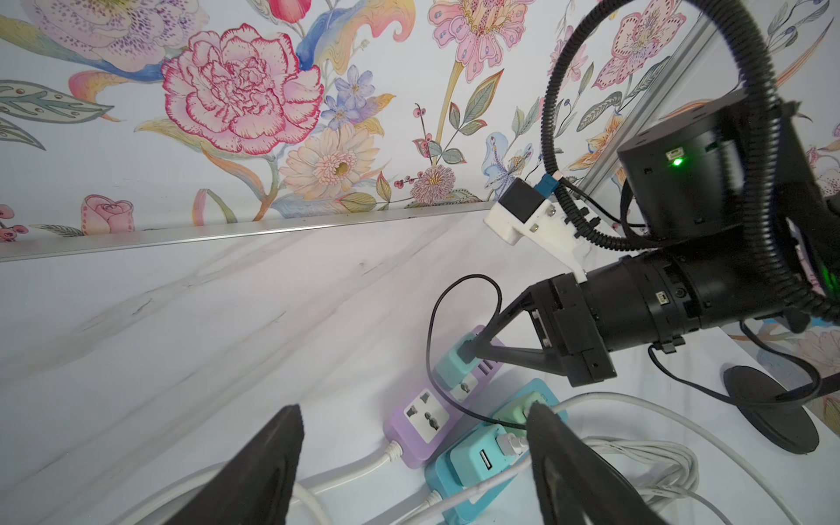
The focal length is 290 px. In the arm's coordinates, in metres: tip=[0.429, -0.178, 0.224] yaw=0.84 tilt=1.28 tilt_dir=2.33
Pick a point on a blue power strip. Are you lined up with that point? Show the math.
Blue power strip: at (454, 488)
Going straight down, the gripper lands at: (347, 517)
Error right in the image: about 0.082 m
Error up in the image: about 0.017 m
Image right, in the arm's axes = (cos(yaw), sin(yaw)) = (cos(0.84), sin(0.84)) = (0.667, 0.745)
Image up, in the arm's axes = (-sin(yaw), cos(yaw)) = (-0.745, 0.667)
Move = error right * image right + error up * image up = 0.082 * (0.667, 0.745) + 0.017 * (-0.745, 0.667) = (0.042, 0.072) m
Goal = tip + move = (0.429, -0.178) + (0.042, 0.072) = (0.471, -0.106) m
Length of the move = sqrt(0.042^2 + 0.072^2) = 0.083 m
Lined up (within 0.02 m)? 0.083 >= 0.02, so no
